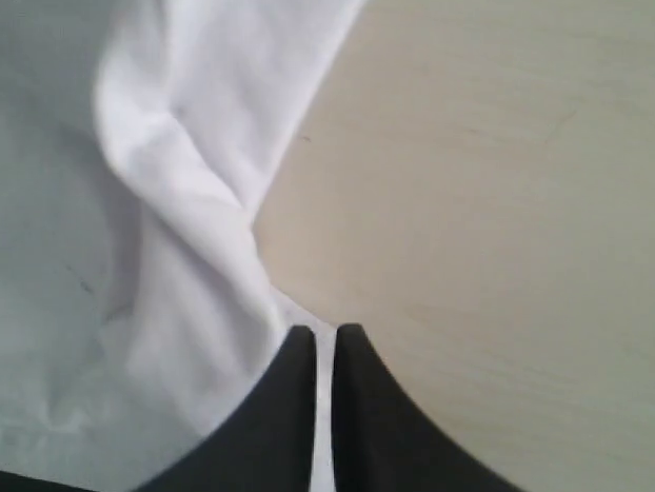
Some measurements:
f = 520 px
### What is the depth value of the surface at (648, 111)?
~0.170 metres.

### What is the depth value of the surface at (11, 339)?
~0.226 metres.

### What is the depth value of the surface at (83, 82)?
~0.180 metres.

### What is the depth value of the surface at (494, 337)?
~0.203 metres.

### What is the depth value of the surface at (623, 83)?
~0.168 metres.

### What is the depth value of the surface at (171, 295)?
~0.201 metres.

